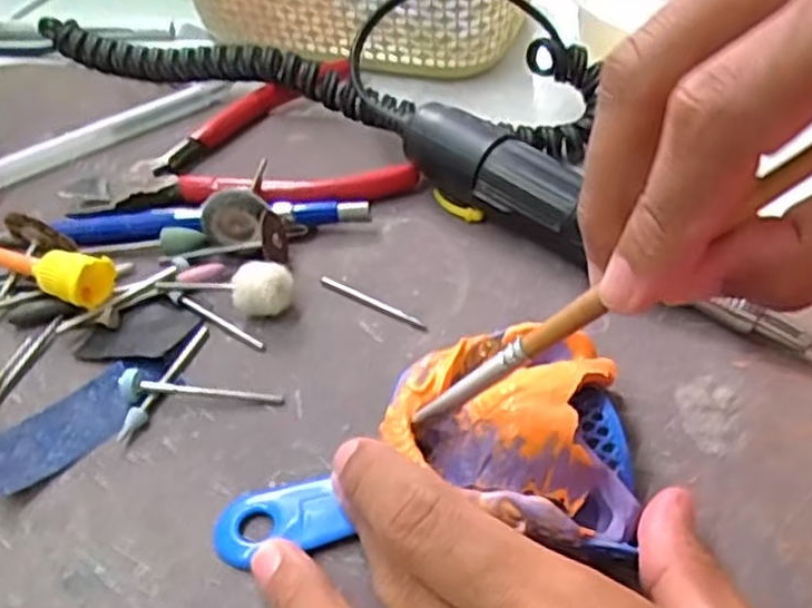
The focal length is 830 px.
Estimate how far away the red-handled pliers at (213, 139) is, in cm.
31.7
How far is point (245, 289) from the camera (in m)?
0.261
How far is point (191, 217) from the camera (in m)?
0.288
